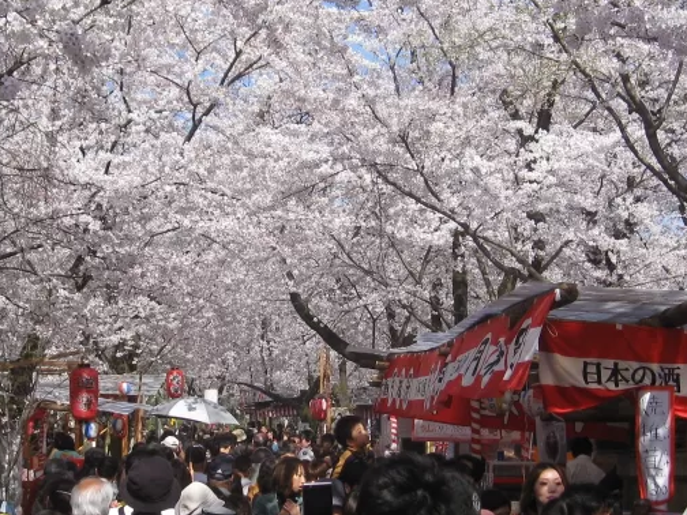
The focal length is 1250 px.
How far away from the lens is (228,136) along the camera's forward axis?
24.4m

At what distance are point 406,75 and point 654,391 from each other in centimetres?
1537

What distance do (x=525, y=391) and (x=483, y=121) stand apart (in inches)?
355

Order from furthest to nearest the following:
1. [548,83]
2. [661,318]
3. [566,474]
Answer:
[548,83] > [566,474] > [661,318]

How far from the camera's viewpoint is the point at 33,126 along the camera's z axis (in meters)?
14.0

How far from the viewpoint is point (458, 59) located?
2026 centimetres

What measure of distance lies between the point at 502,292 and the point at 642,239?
9.49 feet

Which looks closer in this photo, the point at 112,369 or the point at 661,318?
the point at 661,318

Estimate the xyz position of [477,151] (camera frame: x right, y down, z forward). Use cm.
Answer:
(218, -172, 2031)

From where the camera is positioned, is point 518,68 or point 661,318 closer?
point 661,318

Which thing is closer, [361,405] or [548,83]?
[548,83]

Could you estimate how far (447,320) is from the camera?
2589 centimetres

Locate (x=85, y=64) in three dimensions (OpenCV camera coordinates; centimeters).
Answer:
(-204, -152, 977)

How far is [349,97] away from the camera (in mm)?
20338

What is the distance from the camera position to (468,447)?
1763 centimetres

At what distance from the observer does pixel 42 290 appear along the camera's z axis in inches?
811

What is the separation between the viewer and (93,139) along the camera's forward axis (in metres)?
18.8

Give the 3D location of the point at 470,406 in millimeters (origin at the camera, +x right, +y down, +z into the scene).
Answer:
(1476, 1729, 14528)

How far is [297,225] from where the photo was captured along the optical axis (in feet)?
73.9

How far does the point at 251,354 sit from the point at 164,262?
21.1 m

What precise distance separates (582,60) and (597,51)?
82 centimetres

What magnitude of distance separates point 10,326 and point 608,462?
1399 cm

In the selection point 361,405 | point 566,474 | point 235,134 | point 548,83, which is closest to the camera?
point 566,474
